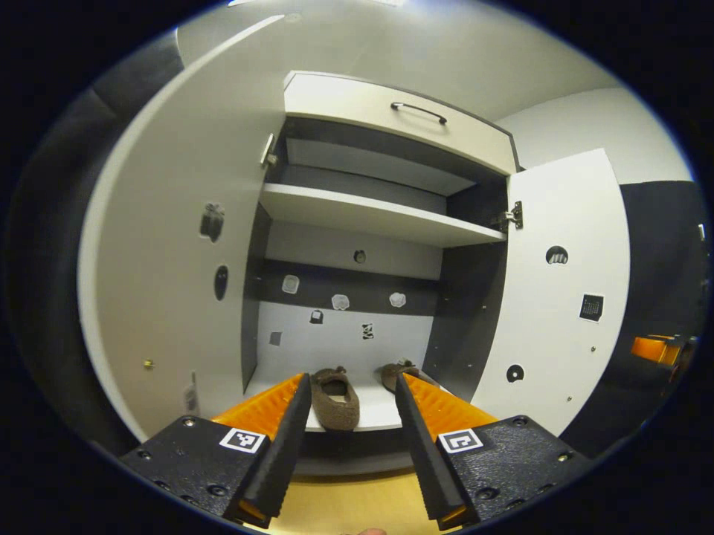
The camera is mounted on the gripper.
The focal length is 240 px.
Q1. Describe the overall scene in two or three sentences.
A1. A white and dark grey cabinet stands with both doors open, and a pair of brown shoes sits on its lower shelf. Small stickers or printed patches are scattered over the inside of the doors and the back panel. A black gripper with orange pads and square markers reaches in from the bottom of the view.

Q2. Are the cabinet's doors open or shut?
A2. Both of the cabinet's doors are open.

Q3. distance between the shoe cabinet at column 400, row 122 and the bottom shelf at column 370, row 420 in millimetres? No need to be exact. Number only.
A3. 666

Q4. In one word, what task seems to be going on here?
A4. Tidying

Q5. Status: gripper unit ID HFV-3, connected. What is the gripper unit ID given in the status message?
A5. The gripper unit ID is HFV-3.

Q6. Would the shoe cabinet at column 400, row 122 be more than 500mm from the camera in this shot? Yes or no?
A6. No.

